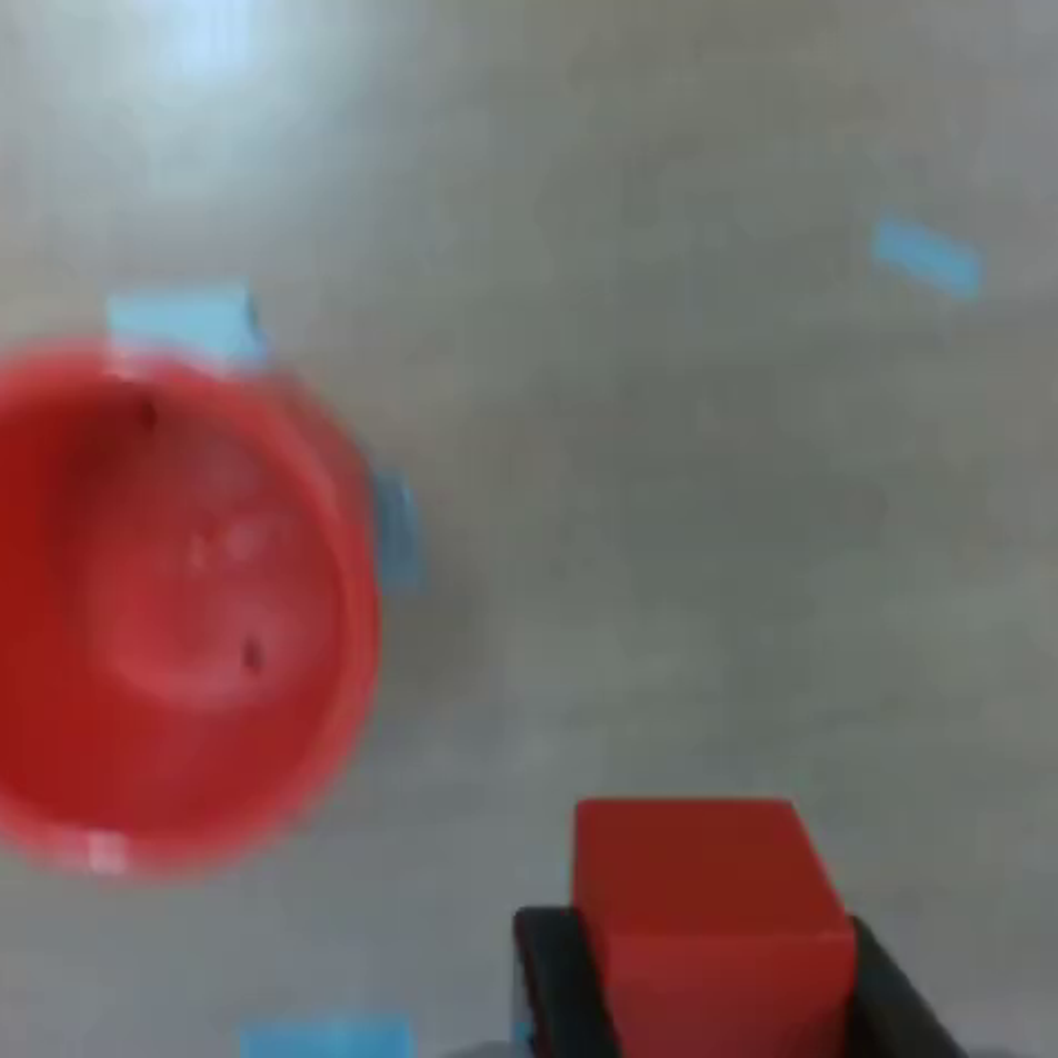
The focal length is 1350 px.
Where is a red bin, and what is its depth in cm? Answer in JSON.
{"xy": [114, 590], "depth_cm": 31.4}
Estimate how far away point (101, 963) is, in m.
0.34
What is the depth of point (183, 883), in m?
0.34
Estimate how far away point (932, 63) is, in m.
0.28
